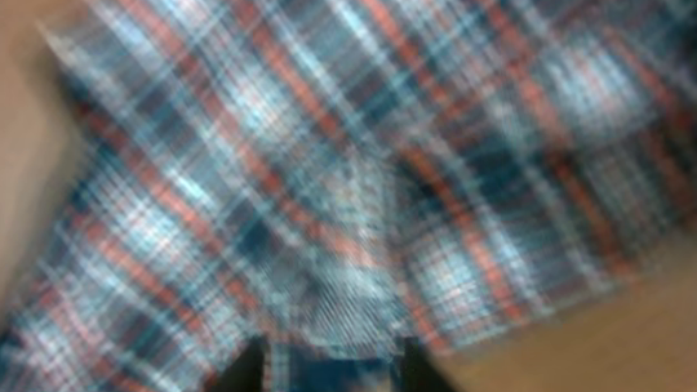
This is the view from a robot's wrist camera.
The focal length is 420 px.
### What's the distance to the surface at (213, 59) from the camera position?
Maybe 20.6 centimeters.

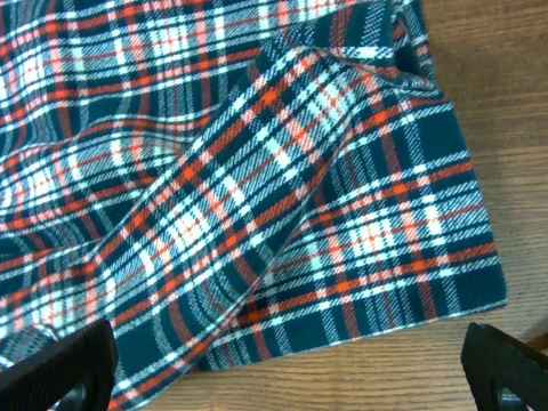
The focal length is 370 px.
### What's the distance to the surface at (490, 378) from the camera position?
Maybe 8.1 centimeters.

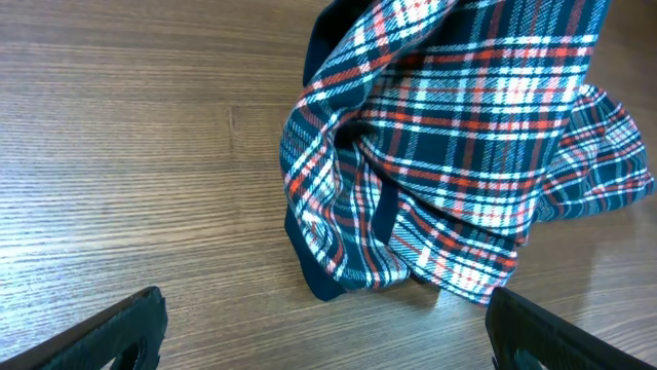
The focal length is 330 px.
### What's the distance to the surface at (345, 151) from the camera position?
Maybe 23.8 centimeters.

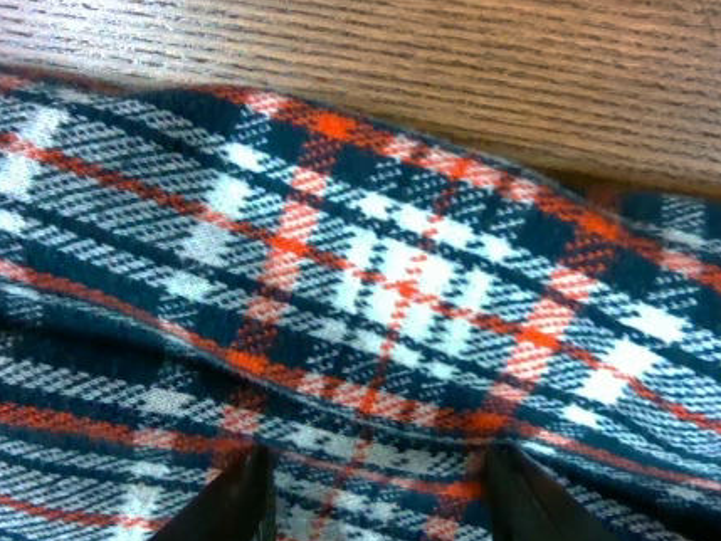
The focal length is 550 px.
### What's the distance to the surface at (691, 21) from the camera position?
Maybe 8.4 centimeters.

